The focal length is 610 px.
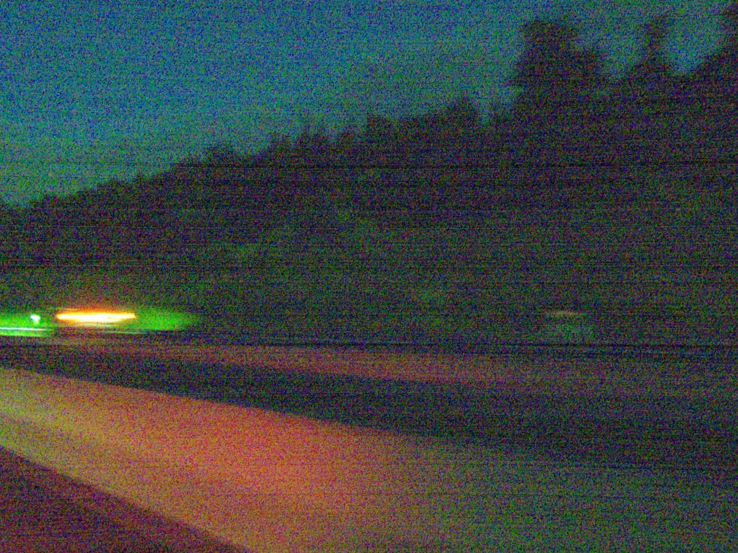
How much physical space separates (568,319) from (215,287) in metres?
31.3

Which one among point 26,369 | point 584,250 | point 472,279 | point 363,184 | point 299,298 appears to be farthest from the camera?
point 363,184

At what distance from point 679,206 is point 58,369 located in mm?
29703

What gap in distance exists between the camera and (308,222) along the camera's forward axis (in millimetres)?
73217

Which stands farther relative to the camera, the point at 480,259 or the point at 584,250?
the point at 480,259

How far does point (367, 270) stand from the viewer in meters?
39.5

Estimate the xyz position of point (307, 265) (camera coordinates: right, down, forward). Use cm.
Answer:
(-446, -80, 4456)

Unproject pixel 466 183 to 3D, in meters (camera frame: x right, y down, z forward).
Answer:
(10.16, -9.39, 63.90)

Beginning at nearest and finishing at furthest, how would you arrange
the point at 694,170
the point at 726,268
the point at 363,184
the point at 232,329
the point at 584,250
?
the point at 726,268
the point at 584,250
the point at 232,329
the point at 694,170
the point at 363,184

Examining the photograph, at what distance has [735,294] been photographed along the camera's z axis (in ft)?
72.9

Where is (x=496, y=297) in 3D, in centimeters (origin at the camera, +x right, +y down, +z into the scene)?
(608, 96, 2901)

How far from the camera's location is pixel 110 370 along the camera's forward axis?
27.8 feet

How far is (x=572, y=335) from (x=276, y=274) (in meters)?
28.5

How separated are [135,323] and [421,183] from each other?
4580cm

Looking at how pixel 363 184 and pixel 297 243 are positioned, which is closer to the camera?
pixel 297 243

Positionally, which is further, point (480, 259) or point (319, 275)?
point (319, 275)

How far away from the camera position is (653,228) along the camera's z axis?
95.5 feet

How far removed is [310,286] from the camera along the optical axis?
4035 centimetres

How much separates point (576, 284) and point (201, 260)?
124ft

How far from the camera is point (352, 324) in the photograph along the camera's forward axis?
3203cm

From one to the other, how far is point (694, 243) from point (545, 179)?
106 ft

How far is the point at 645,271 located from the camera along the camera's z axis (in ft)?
86.3

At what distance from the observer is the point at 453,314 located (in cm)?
2840
